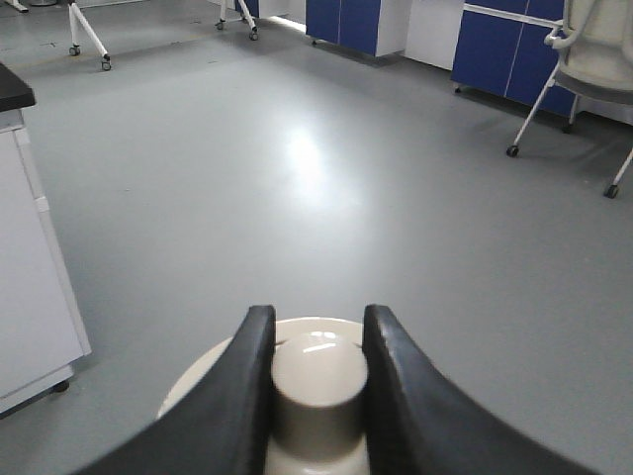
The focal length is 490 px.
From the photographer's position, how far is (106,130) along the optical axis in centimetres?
265.1

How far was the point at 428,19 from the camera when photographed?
358.3cm

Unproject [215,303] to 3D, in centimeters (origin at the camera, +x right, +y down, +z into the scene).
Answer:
(-32.9, 26.6, 158.4)

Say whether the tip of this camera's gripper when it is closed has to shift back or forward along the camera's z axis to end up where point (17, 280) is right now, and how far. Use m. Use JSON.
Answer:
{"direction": "forward", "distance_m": 0.970}

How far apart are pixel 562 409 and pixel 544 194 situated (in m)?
1.172

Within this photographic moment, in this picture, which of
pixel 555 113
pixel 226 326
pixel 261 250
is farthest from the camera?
pixel 555 113

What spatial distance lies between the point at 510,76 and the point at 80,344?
2.690 meters

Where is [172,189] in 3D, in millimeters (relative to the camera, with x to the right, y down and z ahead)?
(-637, -143, 2162)

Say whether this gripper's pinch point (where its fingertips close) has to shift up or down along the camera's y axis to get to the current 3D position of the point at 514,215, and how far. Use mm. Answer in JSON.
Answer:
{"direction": "up", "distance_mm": 57}

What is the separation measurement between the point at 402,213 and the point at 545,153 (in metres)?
1.033

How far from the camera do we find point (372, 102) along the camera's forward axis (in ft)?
10.184

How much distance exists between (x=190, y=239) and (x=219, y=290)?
317mm

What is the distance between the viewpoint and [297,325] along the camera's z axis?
0.118 metres

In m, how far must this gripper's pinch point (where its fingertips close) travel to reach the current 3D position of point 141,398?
1.331

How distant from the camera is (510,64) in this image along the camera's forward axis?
2.888 metres

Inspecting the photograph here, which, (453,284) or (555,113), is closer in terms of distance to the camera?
(453,284)

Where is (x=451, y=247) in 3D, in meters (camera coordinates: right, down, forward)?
(0.512, 0.099, 1.841)

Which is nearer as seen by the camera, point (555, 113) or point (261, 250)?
point (261, 250)

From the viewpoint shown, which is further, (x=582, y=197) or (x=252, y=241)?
(x=582, y=197)

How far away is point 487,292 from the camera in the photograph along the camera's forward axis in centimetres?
163.9

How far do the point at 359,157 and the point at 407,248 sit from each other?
2.497 feet

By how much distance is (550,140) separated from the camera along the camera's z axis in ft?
8.834

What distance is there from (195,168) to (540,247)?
1.546m

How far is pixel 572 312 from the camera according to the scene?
157.5cm

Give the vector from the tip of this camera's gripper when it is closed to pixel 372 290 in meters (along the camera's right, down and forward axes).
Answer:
(0.189, 0.201, 1.513)

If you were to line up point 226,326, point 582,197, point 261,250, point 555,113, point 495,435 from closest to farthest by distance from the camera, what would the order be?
1. point 495,435
2. point 226,326
3. point 261,250
4. point 582,197
5. point 555,113

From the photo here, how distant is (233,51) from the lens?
3948mm
